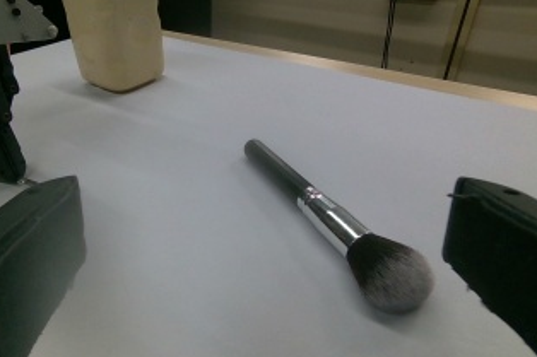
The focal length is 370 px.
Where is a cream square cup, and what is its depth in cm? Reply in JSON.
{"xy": [110, 4], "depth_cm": 36.3}
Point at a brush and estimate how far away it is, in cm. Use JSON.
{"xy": [390, 270], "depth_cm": 16.8}
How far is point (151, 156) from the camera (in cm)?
30.3
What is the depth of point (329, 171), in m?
0.276
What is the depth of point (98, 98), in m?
0.410
